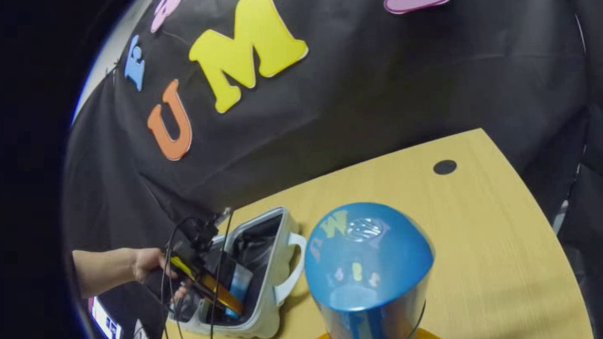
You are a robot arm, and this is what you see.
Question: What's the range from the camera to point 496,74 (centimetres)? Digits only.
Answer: 55.7

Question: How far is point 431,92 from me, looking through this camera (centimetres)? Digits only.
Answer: 64.2

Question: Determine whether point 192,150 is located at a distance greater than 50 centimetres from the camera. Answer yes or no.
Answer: yes

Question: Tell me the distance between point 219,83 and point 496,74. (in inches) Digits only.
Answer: 30.0

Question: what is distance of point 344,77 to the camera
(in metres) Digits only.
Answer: 0.681

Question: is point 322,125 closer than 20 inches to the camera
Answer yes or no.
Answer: no

